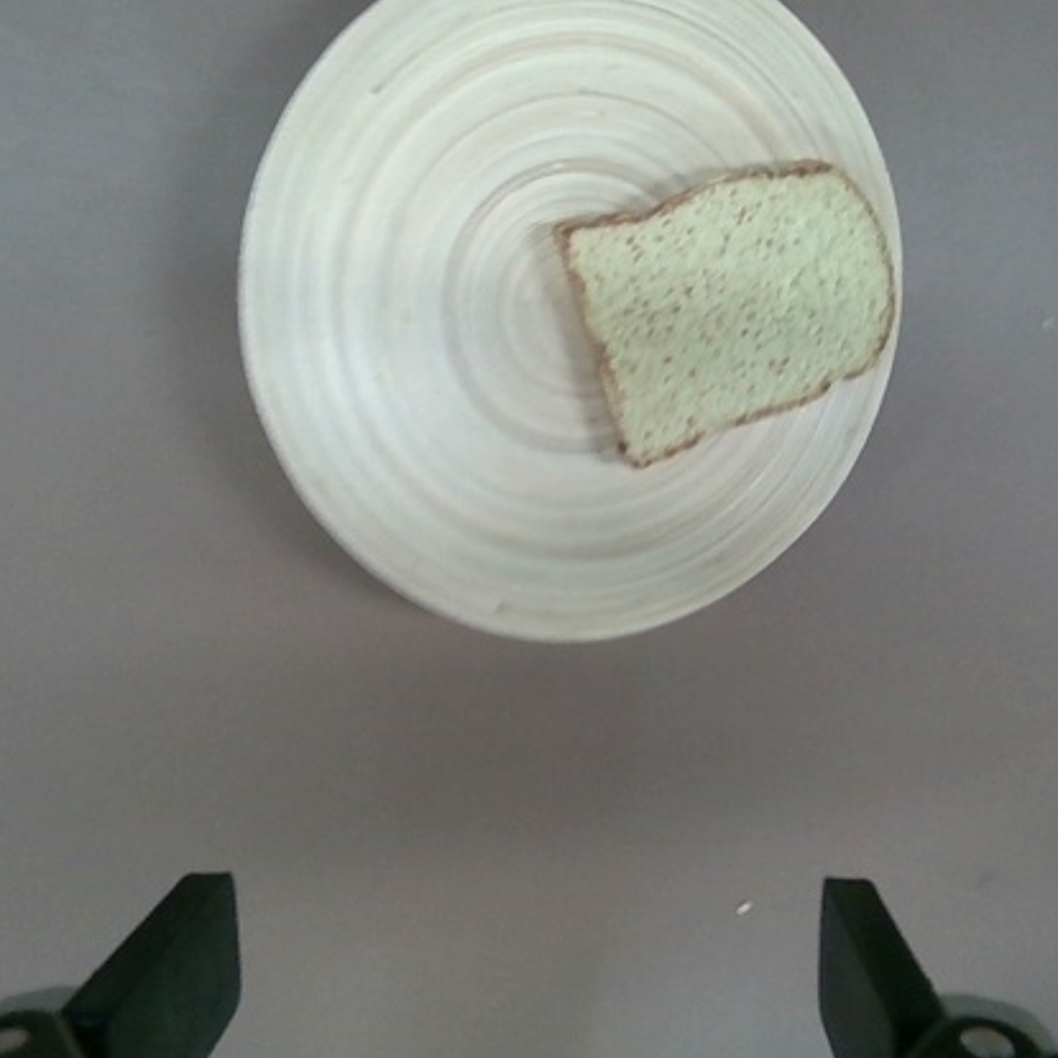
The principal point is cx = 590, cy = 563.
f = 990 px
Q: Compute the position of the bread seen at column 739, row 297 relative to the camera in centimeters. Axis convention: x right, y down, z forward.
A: [6.9, -12.3, 45.8]
